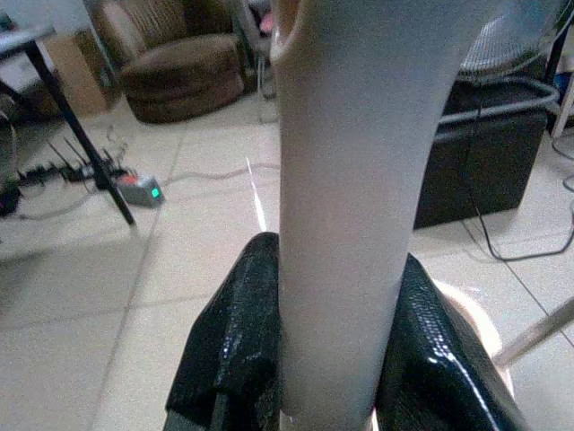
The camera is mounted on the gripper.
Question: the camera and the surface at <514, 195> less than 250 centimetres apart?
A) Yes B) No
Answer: A) Yes

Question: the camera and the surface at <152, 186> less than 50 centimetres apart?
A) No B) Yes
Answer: A) No

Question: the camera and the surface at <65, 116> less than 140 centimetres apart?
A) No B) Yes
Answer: B) Yes

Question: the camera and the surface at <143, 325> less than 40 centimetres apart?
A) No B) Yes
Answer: A) No

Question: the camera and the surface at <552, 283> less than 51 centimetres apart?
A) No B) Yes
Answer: A) No

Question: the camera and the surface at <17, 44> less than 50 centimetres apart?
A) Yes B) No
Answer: B) No

